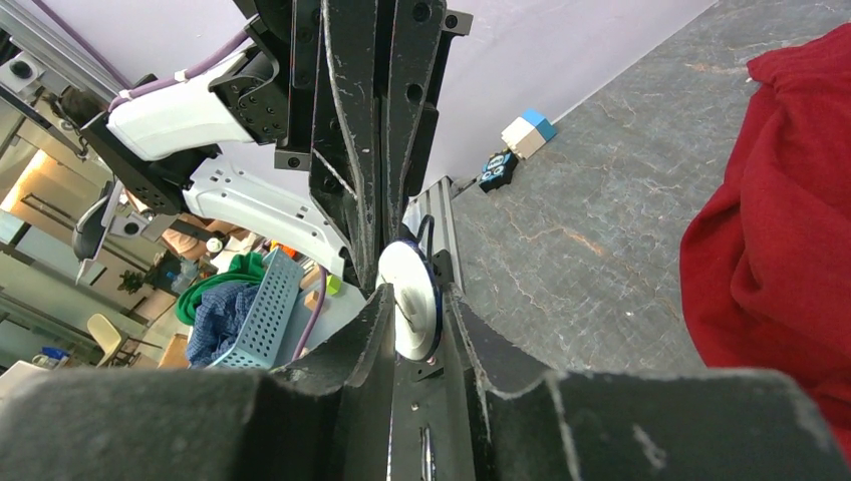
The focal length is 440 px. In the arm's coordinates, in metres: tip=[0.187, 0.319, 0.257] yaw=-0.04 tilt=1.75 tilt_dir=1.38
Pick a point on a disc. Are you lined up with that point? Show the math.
Disc: pixel (402, 268)
Going straight down, the gripper lands at: (418, 290)
Error right in the picture: about -0.004 m
Error up in the picture: about 0.011 m
Picture right, in the arm's axes = (cos(yaw), sin(yaw)) = (cos(-0.04), sin(-0.04)) = (0.999, -0.040)
Picture up, in the arm's axes = (-sin(yaw), cos(yaw)) = (0.040, 0.999)
Move = error right * picture right + error up * picture up = -0.004 * (0.999, -0.040) + 0.011 * (0.040, 0.999) = (-0.004, 0.011) m
New position = tip + move = (0.187, 0.319) + (-0.004, 0.011) = (0.183, 0.330) m
Length of the move = sqrt((-0.004)^2 + 0.011^2) = 0.012 m
Lined up (within 0.02 m)? 0.012 < 0.02, so yes
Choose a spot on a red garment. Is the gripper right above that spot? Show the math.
Red garment: pixel (767, 241)
Going straight down, the gripper lands at: (418, 290)
Error right in the picture: about 0.125 m
Error up in the picture: about 0.092 m
Picture right, in the arm's axes = (cos(yaw), sin(yaw)) = (cos(-0.04), sin(-0.04)) = (0.999, -0.040)
Picture up, in the arm's axes = (-sin(yaw), cos(yaw)) = (0.040, 0.999)
Move = error right * picture right + error up * picture up = 0.125 * (0.999, -0.040) + 0.092 * (0.040, 0.999) = (0.129, 0.087) m
New position = tip + move = (0.187, 0.319) + (0.129, 0.087) = (0.316, 0.406) m
Length of the move = sqrt(0.129^2 + 0.087^2) = 0.156 m
Lined up (within 0.02 m)? 0.156 >= 0.02, so no
